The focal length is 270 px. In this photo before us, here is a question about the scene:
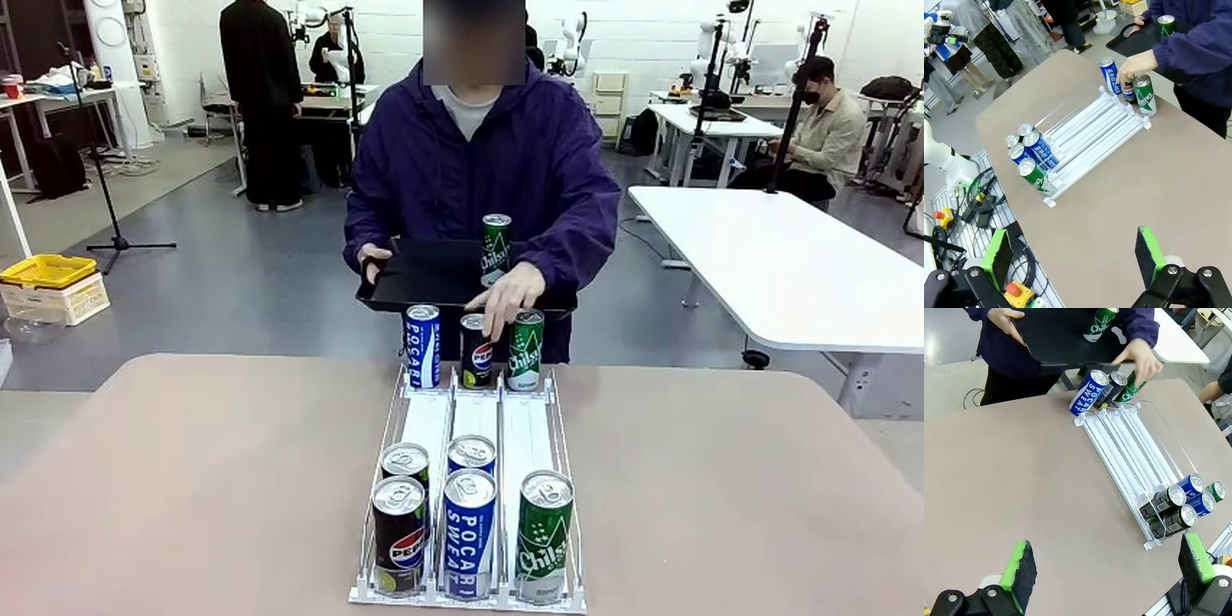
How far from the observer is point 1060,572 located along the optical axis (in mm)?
509

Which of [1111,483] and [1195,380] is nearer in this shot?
[1111,483]

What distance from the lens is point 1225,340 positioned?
10.108ft

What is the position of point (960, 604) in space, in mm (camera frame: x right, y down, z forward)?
(-52, 62, 99)

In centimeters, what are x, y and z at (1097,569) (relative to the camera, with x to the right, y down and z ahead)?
(3.9, 22.9, 54.4)

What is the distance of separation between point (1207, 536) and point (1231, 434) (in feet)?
6.617

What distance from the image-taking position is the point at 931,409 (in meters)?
1.496

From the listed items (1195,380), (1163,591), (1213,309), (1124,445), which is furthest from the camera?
(1195,380)

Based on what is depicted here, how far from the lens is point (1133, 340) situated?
0.669 meters

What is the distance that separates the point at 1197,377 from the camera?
3422 millimetres

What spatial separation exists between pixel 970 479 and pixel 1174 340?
1361 millimetres

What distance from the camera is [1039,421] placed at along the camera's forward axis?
659mm

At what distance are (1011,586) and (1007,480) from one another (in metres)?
0.455

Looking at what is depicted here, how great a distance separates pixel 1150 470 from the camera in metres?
0.741

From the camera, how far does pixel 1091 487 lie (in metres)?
0.635

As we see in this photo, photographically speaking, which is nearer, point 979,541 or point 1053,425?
point 979,541

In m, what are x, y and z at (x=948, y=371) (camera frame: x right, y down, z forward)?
(-0.906, -0.637, 1.682)

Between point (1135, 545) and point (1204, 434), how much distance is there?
1.988 feet

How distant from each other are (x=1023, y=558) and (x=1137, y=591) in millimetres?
508

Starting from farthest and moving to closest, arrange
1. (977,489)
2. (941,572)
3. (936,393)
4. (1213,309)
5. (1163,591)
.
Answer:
(1213,309), (936,393), (1163,591), (977,489), (941,572)

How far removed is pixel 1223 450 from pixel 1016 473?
85.0 cm

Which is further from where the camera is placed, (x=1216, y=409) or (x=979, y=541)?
(x=1216, y=409)

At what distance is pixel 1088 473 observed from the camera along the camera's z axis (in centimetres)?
65.2
